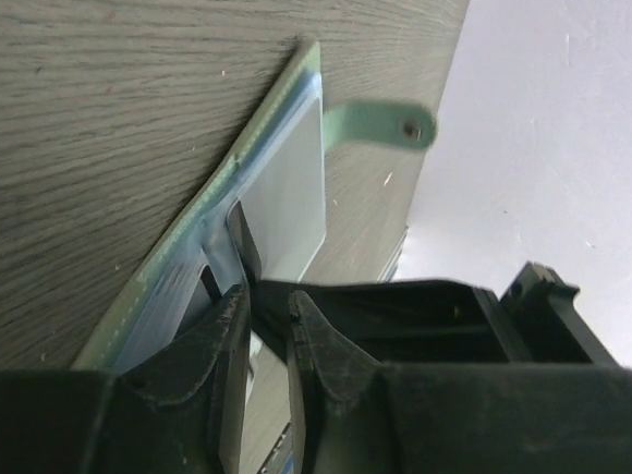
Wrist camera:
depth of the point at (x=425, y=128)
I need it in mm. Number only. 205
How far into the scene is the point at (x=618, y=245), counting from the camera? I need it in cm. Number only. 67
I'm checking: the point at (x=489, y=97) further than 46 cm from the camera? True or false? True
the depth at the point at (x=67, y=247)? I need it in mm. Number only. 85
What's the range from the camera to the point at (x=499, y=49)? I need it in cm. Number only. 64
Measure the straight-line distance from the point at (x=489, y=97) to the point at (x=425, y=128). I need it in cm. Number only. 51
